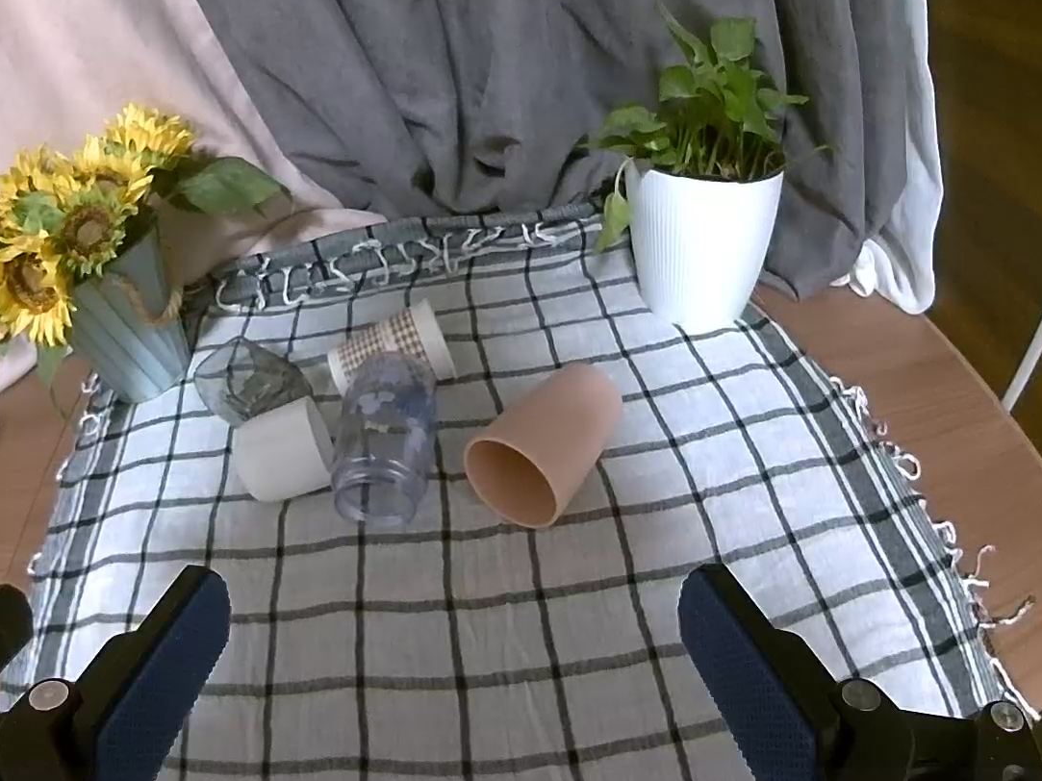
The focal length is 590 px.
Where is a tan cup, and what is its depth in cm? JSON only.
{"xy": [541, 443], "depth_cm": 35.3}
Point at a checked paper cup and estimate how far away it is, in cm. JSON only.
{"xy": [392, 341], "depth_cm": 46.3}
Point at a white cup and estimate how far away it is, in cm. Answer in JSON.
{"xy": [283, 456], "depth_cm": 40.1}
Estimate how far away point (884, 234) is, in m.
0.49
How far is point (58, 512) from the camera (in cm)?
45.7
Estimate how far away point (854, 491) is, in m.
0.35
